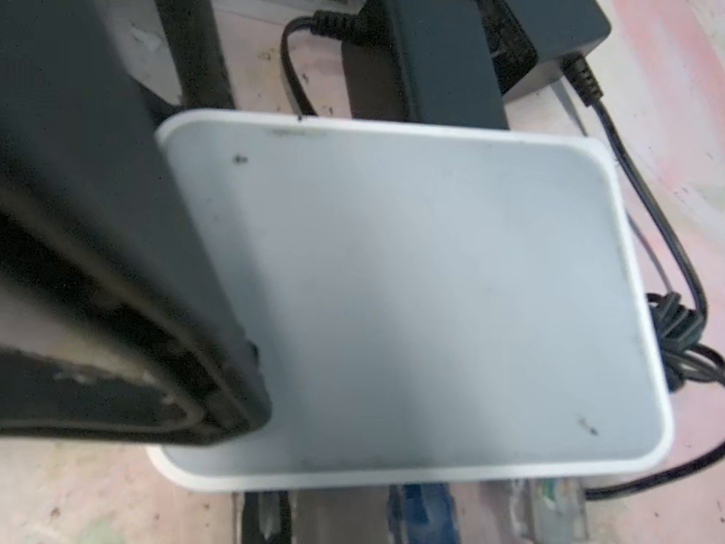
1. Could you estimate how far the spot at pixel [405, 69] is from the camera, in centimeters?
14.2 cm.
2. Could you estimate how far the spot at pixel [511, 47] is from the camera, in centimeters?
17.9 cm.
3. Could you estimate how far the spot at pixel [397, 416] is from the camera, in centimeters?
9.3 cm.
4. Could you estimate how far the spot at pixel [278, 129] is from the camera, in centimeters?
10.6 cm.
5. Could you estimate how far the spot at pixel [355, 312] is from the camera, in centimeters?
9.7 cm.
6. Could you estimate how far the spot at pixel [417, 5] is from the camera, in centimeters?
15.2 cm.
